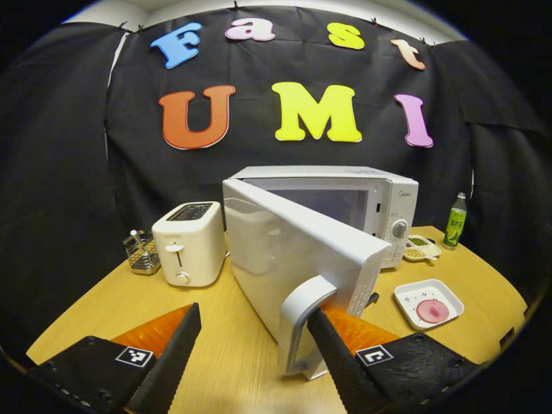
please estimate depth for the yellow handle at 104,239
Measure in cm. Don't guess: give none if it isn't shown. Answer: none
Where in the image do you see a door, and how far from the camera (in cm)? Don't guess: give none if it isn't shown. Answer: 300,268, 16.3 cm
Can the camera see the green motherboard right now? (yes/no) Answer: No
Tell me: the spot at pixel 207,142 or the microwave at 365,196, which is nearer the camera? Don't guess: give none if it isn't shown. Answer: The microwave at 365,196
